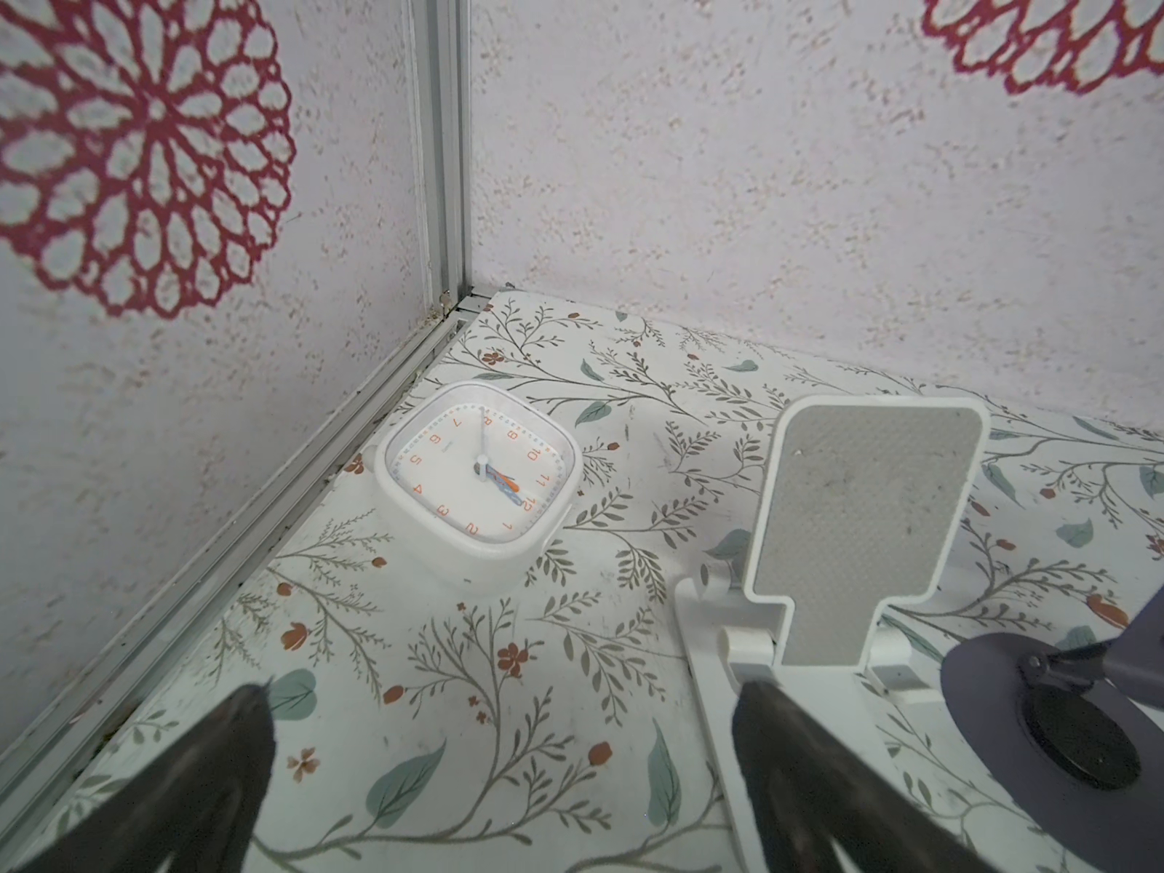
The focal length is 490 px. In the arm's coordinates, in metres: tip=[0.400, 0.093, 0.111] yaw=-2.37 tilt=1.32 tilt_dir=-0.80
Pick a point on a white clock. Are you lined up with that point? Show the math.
White clock: at (479, 483)
Going straight down, the gripper lands at: (516, 842)
Error right in the picture: about -0.019 m
Error up in the picture: about 0.123 m
Picture right, in the arm's axes = (cos(yaw), sin(yaw)) = (cos(-2.37), sin(-2.37)) = (-0.717, -0.697)
Picture up, in the arm's axes = (-sin(yaw), cos(yaw)) = (0.697, -0.717)
Move = error right * picture right + error up * picture up = -0.019 * (-0.717, -0.697) + 0.123 * (0.697, -0.717) = (0.099, -0.075) m
New position = tip + move = (0.400, 0.093) + (0.099, -0.075) = (0.499, 0.018) m
Length of the move = sqrt(0.099^2 + (-0.075)^2) = 0.124 m
Lined up (within 0.02 m)? 0.124 >= 0.02, so no
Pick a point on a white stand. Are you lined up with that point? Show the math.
White stand: at (861, 520)
Going straight down, the gripper lands at: (516, 842)
Error right in the picture: about 0.105 m
Error up in the picture: about 0.058 m
Picture right, in the arm's axes = (cos(yaw), sin(yaw)) = (cos(-2.37), sin(-2.37)) = (-0.717, -0.697)
Picture up, in the arm's axes = (-sin(yaw), cos(yaw)) = (0.697, -0.717)
Move = error right * picture right + error up * picture up = 0.105 * (-0.717, -0.697) + 0.058 * (0.697, -0.717) = (-0.035, -0.115) m
New position = tip + move = (0.400, 0.093) + (-0.035, -0.115) = (0.365, -0.022) m
Length of the move = sqrt((-0.035)^2 + (-0.115)^2) = 0.120 m
Lined up (within 0.02 m)? 0.120 >= 0.02, so no
